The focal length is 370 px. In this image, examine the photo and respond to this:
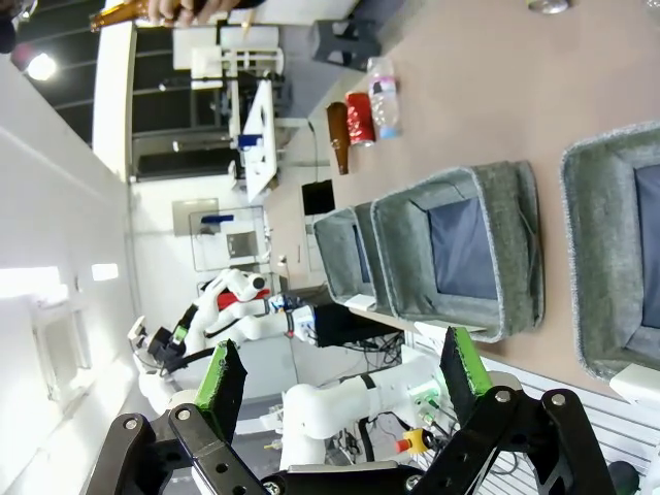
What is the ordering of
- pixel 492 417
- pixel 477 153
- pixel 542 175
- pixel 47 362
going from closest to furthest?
pixel 492 417
pixel 542 175
pixel 477 153
pixel 47 362

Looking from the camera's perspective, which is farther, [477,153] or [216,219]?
[216,219]

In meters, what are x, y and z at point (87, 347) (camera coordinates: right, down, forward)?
(-2.112, 0.790, 2.641)

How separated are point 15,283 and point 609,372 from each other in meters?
2.59

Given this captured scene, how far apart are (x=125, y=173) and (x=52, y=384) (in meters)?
3.08

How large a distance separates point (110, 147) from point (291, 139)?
2767 mm

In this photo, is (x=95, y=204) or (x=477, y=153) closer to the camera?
(x=477, y=153)

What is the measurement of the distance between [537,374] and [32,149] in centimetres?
296.1

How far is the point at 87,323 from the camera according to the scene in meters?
2.74

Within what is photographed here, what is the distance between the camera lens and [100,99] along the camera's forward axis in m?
3.83

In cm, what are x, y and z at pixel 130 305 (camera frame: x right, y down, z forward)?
(-256.0, 64.5, 418.7)

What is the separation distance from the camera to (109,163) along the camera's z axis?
13.187 ft

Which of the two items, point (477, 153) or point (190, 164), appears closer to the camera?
point (477, 153)

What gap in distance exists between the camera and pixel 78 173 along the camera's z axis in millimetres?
2880

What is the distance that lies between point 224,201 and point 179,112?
1.38 meters

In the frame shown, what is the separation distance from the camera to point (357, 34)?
2183 millimetres

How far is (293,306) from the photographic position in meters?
2.04

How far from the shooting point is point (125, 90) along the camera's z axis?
391.0 centimetres

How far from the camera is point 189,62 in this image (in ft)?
13.08

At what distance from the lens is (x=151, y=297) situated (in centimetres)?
461.1

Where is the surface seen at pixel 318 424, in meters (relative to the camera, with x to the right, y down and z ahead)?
(-0.038, 0.385, 0.789)

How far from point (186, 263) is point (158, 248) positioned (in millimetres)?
439

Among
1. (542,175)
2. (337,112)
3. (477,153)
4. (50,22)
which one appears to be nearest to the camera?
(542,175)
